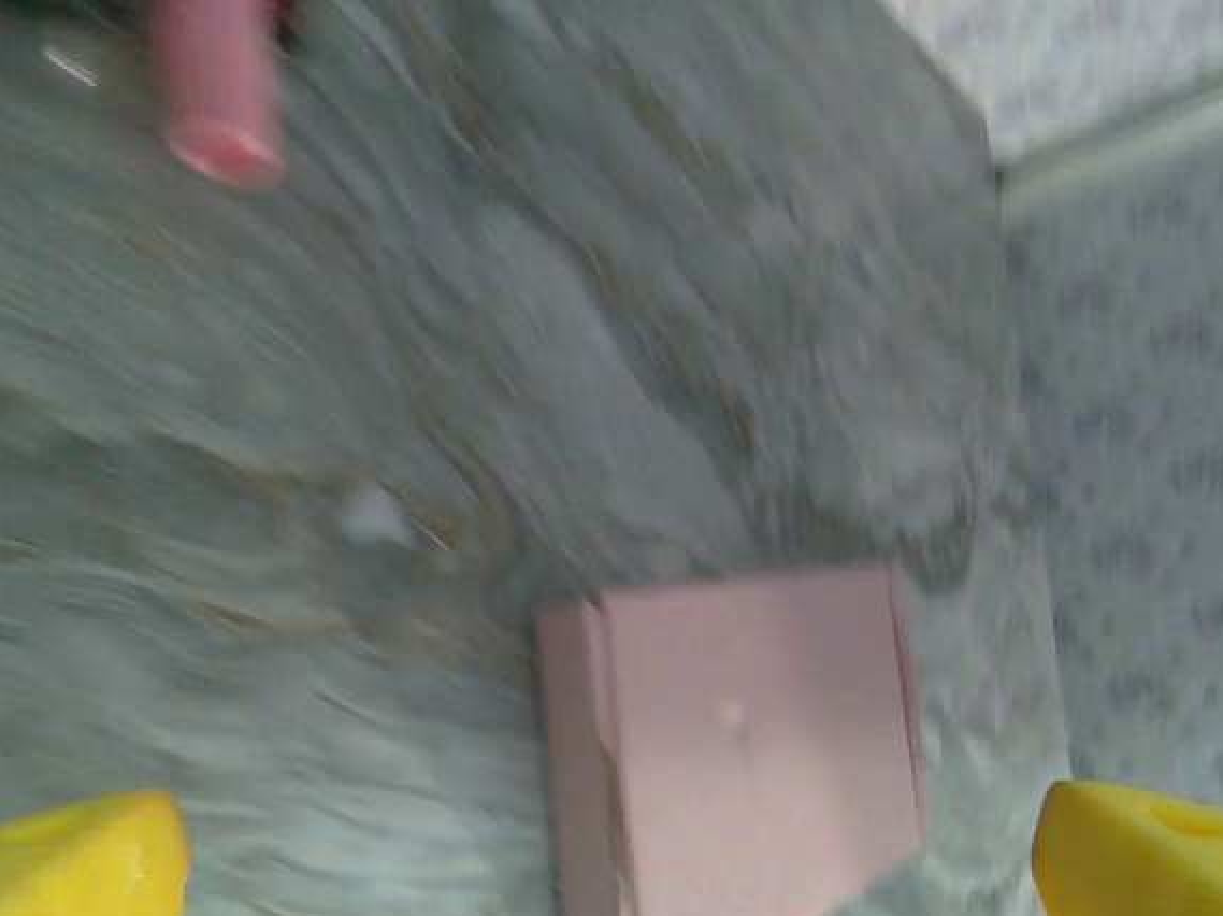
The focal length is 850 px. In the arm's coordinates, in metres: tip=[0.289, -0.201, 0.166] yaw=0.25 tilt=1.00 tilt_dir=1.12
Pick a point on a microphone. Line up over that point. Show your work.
Microphone: pixel (218, 87)
Going straight down, the gripper lands at: (147, 779)
Error right in the image ~ -0.016 m (as if seen from straight overhead; perspective puts the point's pixel right of the landing spot)
Error up in the image ~ 0.163 m
Image right, in the arm's axes = (cos(yaw), sin(yaw)) = (cos(0.25), sin(0.25)) = (0.969, 0.247)
Image up, in the arm's axes = (-sin(yaw), cos(yaw)) = (-0.247, 0.969)
Move = error right * image right + error up * image up = -0.016 * (0.969, 0.247) + 0.163 * (-0.247, 0.969) = (-0.056, 0.154) m
Goal = tip + move = (0.289, -0.201) + (-0.056, 0.154) = (0.233, -0.047) m
Distance to move = sqrt((-0.056)**2 + 0.154**2) = 0.164 m
Lined up to begin with (within 0.02 m)? 0.164 >= 0.02, so no
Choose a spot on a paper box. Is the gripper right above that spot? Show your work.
Paper box: pixel (744, 775)
Going straight down, the gripper lands at: (147, 779)
Error right in the image ~ 0.190 m
Error up in the image ~ -0.004 m
Image right, in the arm's axes = (cos(yaw), sin(yaw)) = (cos(0.25), sin(0.25)) = (0.969, 0.247)
Image up, in the arm's axes = (-sin(yaw), cos(yaw)) = (-0.247, 0.969)
Move = error right * image right + error up * image up = 0.190 * (0.969, 0.247) + (-0.004) * (-0.247, 0.969) = (0.185, 0.043) m
Goal = tip + move = (0.289, -0.201) + (0.185, 0.043) = (0.474, -0.158) m
Distance to move = sqrt(0.185**2 + 0.043**2) = 0.190 m
Lined up (within 0.02 m)? 0.190 >= 0.02, so no
